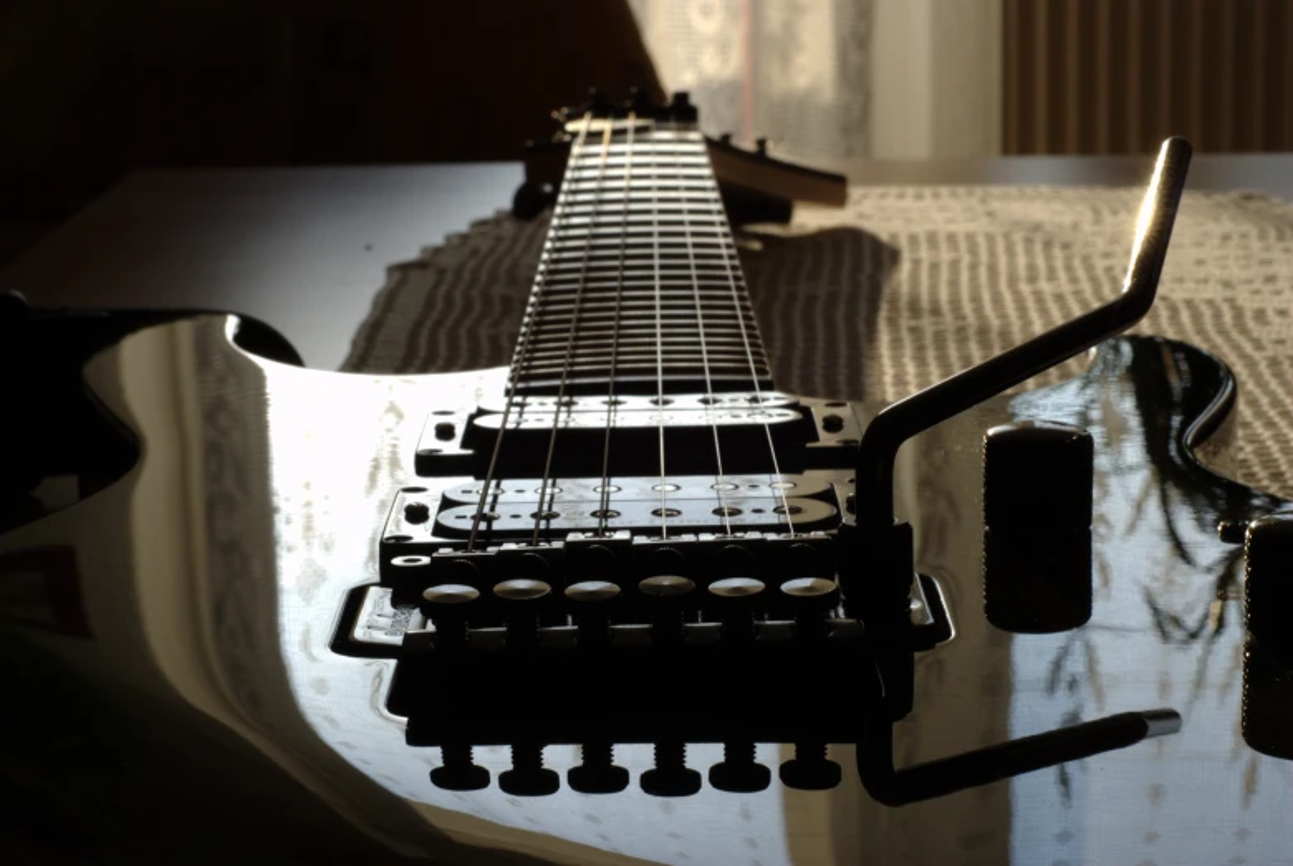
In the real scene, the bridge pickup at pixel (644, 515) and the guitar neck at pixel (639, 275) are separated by 6.6 inches, point to point.
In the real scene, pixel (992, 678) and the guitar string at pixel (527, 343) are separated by 7.6 inches, point to point.
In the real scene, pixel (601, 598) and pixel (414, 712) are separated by 1.4 inches, point to point.
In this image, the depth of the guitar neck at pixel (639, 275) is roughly 24.6 inches.
